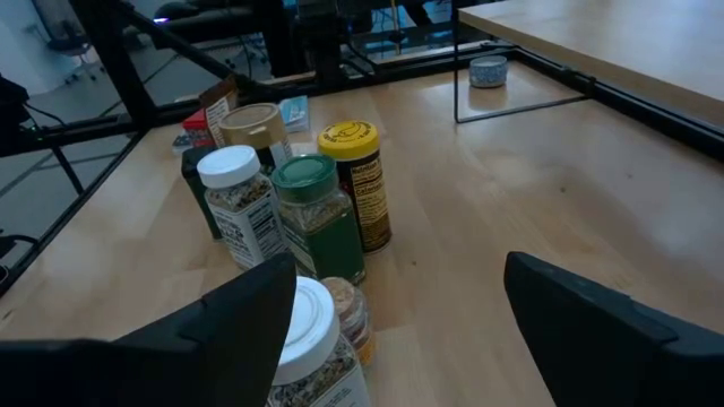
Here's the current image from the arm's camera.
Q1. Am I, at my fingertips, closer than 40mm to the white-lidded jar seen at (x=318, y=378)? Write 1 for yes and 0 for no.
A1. 0

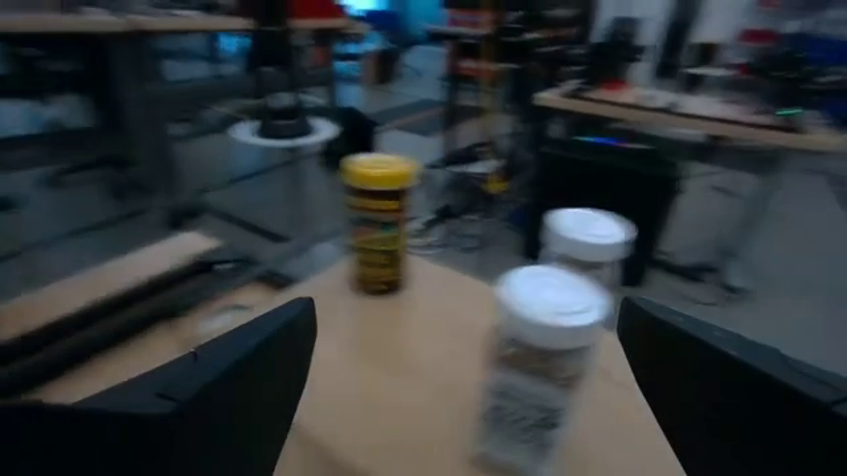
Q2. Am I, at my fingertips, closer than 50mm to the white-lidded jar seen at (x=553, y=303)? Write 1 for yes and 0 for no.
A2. 0

